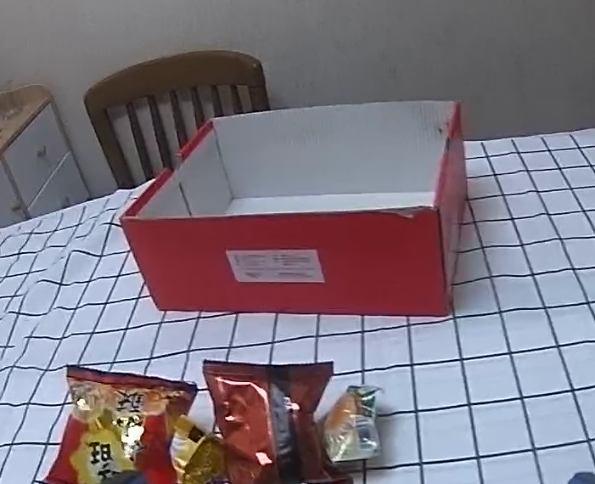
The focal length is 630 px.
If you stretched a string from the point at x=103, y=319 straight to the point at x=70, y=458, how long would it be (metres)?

0.230

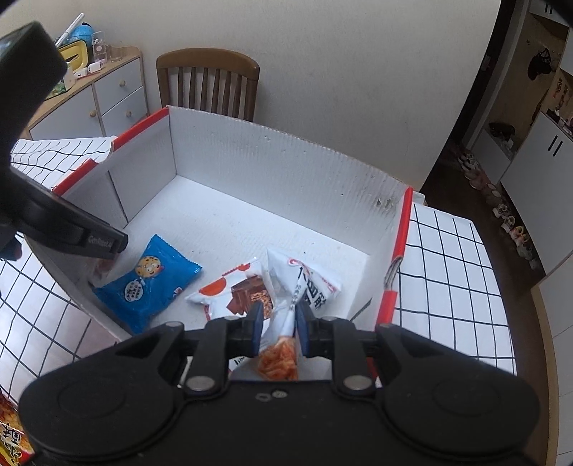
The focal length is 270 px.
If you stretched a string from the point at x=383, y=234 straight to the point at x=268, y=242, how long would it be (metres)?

0.124

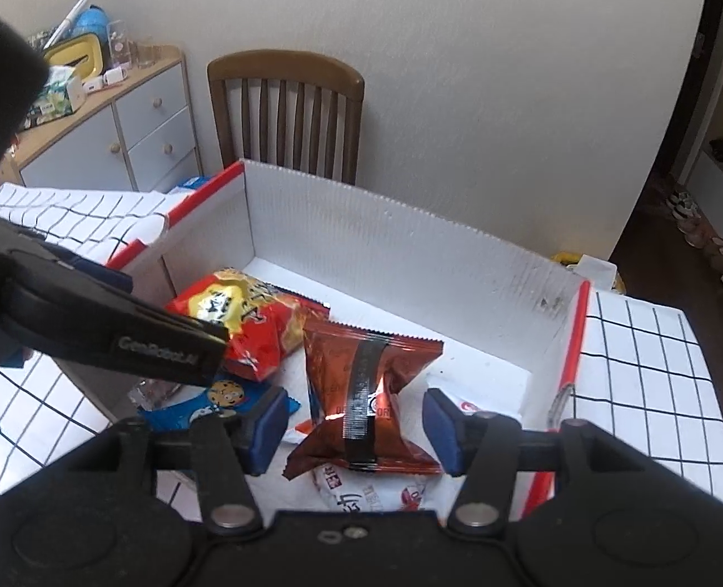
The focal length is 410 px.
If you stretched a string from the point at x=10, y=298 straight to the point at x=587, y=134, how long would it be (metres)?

1.114

